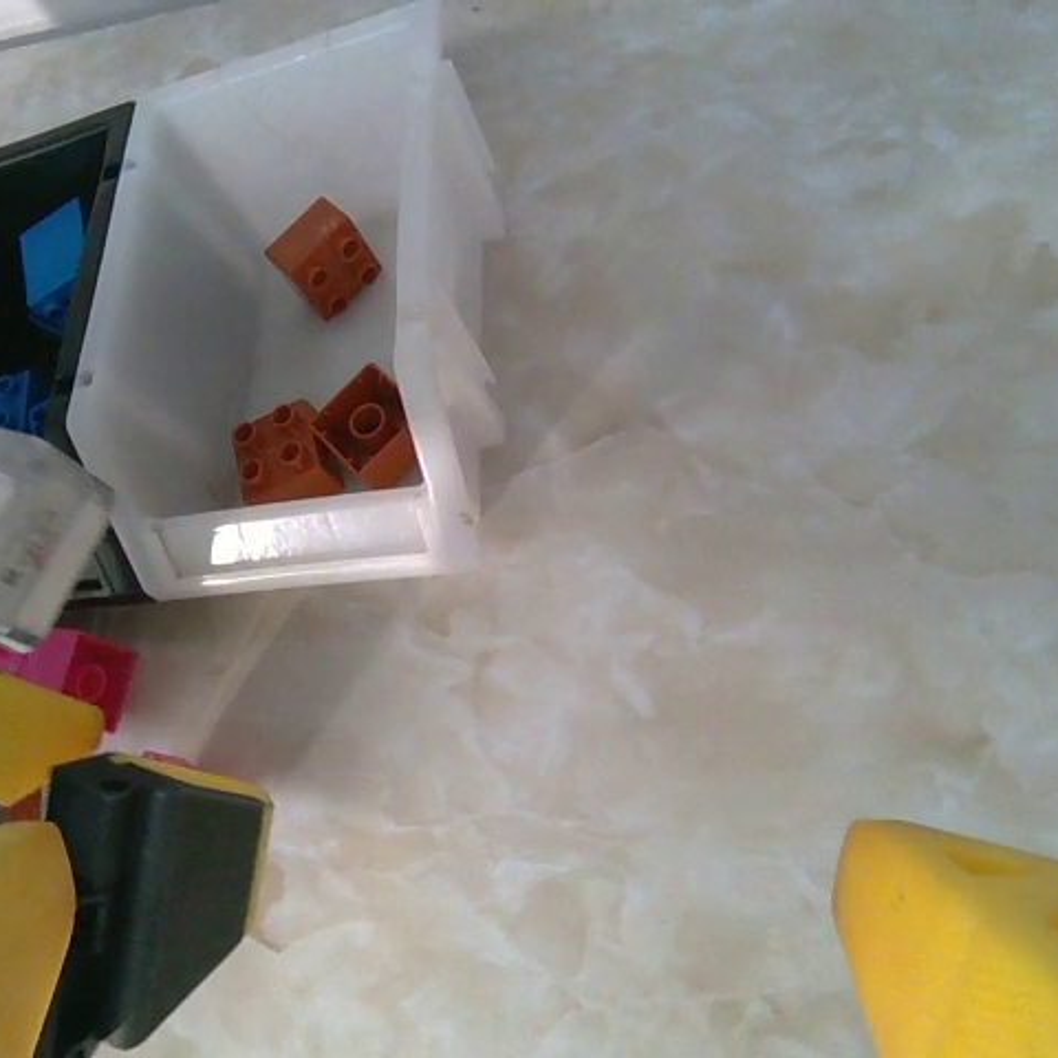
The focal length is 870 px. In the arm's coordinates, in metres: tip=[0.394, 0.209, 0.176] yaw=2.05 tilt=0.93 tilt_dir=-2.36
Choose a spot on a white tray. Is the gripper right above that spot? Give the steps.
White tray: pixel (428, 265)
Spot straight below the gripper: (681, 901)
Offset right in the image ~ -0.040 m
Offset up in the image ~ 0.163 m
Image right, in the arm's axes = (cos(yaw), sin(yaw)) = (cos(2.05), sin(2.05)) = (-0.461, 0.887)
Image up, in the arm's axes = (-sin(yaw), cos(yaw)) = (-0.887, -0.461)
Move = offset right * image right + offset up * image up = -0.040 * (-0.461, 0.887) + 0.163 * (-0.887, -0.461) = (-0.126, -0.111) m
Target = tip + move = (0.394, 0.209) + (-0.126, -0.111) = (0.268, 0.098) m
Length of the move = sqrt((-0.126)**2 + (-0.111)**2) = 0.168 m
Lined up (within 0.02 m)? 0.168 >= 0.02, so no
